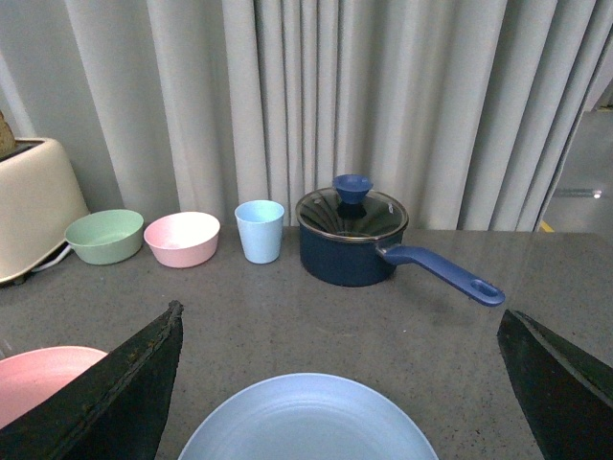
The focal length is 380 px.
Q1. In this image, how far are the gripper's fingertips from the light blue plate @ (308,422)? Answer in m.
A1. 0.311 m

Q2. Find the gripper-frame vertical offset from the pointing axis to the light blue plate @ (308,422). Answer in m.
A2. 0.272 m down

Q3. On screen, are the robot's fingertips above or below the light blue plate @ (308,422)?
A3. above

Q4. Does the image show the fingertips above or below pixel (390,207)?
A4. below

